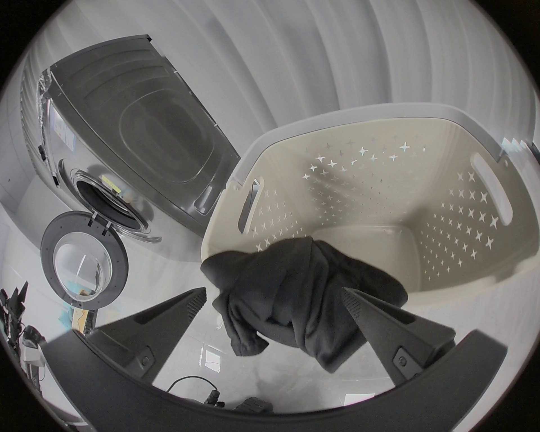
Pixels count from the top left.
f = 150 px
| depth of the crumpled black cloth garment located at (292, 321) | 8.7 centimetres |
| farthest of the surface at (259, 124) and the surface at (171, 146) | the surface at (259, 124) |
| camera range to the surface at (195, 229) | 36.1 centimetres |
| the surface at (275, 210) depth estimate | 30.5 centimetres |
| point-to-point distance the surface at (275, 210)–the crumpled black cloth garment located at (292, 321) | 23.4 centimetres |
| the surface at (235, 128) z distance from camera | 52.6 centimetres |
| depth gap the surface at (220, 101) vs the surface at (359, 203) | 10.2 centimetres |
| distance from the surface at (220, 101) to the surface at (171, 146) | 28.4 centimetres |
